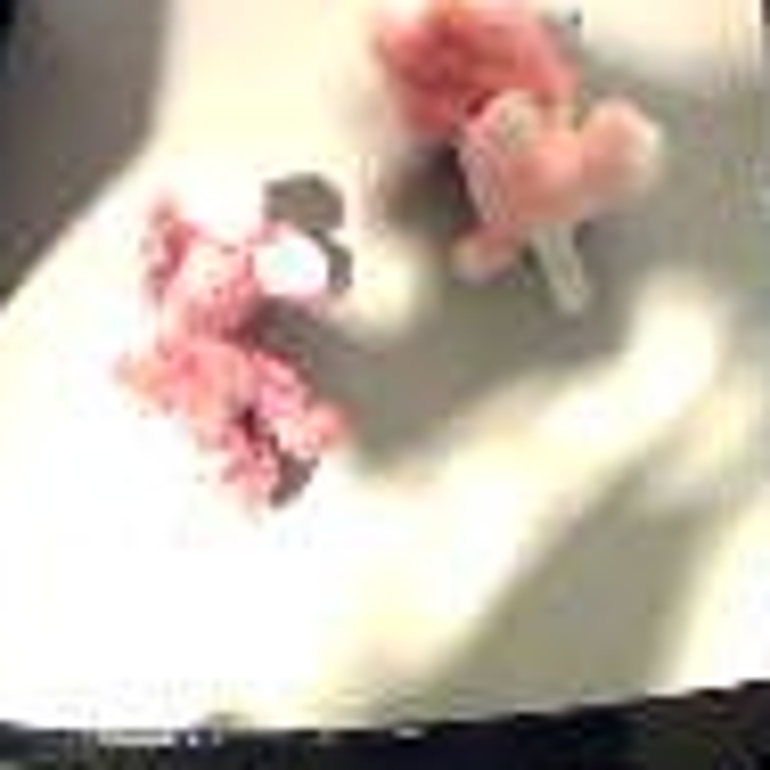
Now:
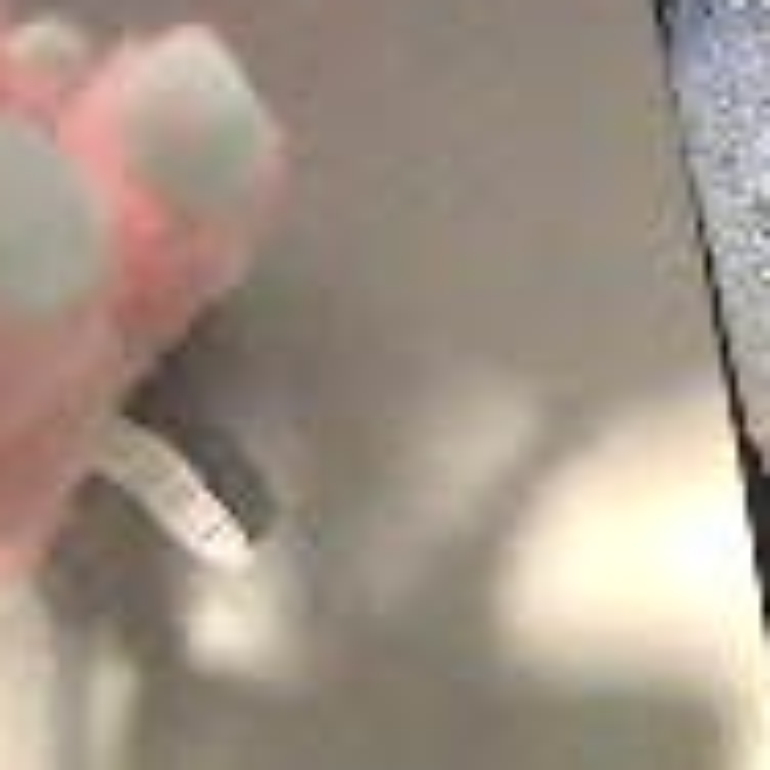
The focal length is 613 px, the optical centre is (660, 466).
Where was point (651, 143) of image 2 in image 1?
[762, 227]
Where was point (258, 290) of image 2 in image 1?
[613, 223]
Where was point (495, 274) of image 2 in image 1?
[696, 253]
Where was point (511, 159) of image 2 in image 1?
[710, 215]
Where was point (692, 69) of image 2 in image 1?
out of view
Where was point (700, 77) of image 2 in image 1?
out of view
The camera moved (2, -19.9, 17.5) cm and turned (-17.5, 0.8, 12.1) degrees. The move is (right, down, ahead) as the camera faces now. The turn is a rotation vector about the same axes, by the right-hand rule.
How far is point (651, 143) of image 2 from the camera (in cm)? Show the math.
Match in image 1: (762, 227)
Lens distortion: too large to triangulate
Depth ≈ 16.4 cm
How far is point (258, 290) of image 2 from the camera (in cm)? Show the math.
Match in image 1: (613, 223)
Lens distortion: too large to triangulate
Depth ≈ 12.5 cm
